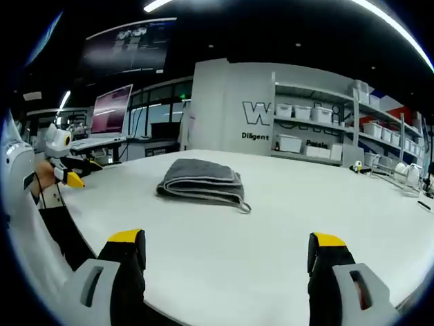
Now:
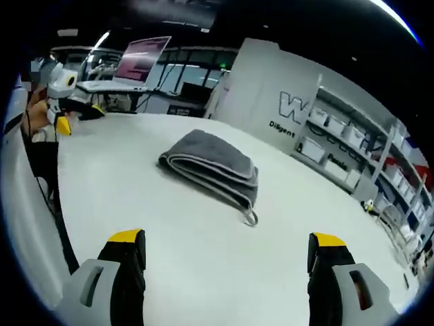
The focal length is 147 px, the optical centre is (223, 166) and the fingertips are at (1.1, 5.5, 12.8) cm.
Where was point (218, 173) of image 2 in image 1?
[207, 184]
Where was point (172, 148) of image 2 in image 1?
[164, 177]
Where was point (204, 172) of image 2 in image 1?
[195, 187]
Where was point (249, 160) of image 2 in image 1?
[229, 168]
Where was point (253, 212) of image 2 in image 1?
[245, 203]
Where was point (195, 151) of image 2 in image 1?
[183, 173]
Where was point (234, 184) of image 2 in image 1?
[222, 188]
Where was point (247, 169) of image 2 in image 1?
[229, 175]
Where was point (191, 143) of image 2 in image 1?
[178, 169]
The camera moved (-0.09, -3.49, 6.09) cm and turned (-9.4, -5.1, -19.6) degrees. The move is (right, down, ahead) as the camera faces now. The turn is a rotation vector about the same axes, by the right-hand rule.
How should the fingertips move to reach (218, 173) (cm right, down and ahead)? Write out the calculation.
Same point in image 1: (207, 184)
Lens distortion: small
Corrected for the turn = (207, 184) rotated by (9.4, 5.1, 19.6) degrees = (219, 156)
Disparity in y = 156 - 173 = -17 px
Pixels from centre = 156 - 166 = -10 px
Depth = (focal length × move down - pixels from centre × move ahead) / disparity = (147 × (-3.49) - (-10) × 6.09) / (-17) = (-513.03 - (-60.9)) / (-17) = -452.13 / (-17) = 26.6 cm
Right of the camera = (x - centre x) × depth / focal length = (218 - 223) × 26.6 / 147 = -0.9 cm
Down from the camera = (y - centre y) × depth / focal length = (173 - 166) × 26.6 / 147 = 1.3 cm
From the fingertips = (right, down, depth) - fingertips = (-0.9, 1.3, 26.6) - (1.1, 5.5, 12.8) = (-2.0, -4.2, 13.8) cm
If I closed now, would that point be between the fingertips? no
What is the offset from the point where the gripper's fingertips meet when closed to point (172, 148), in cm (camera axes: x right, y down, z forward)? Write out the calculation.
Same point in image 1: (164, 177)
Lens distortion: small
Corrected for the turn = (164, 177) rotated by (9.4, 5.1, 19.6) degrees = (182, 135)
Disparity in y = 135 - 148 = -13 px
Pixels from centre = 135 - 166 = -31 px
Depth = (focal length × move down - pixels from centre × move ahead) / disparity = (147 × (-3.49) - (-31) × 6.09) / (-13) = (-513.03 - (-188.79)) / (-13) = -324.24 / (-13) = 24.9 cm
Right of the camera ≈ -9.0 cm
Down from the camera ≈ -3.2 cm
From the fingertips = (right, down, depth) - fingertips = (-9.0, -3.2, 24.9) - (1.1, 5.5, 12.8) = (-10.1, -8.7, 12.1) cm
If I closed now, would that point be between the fingertips? no
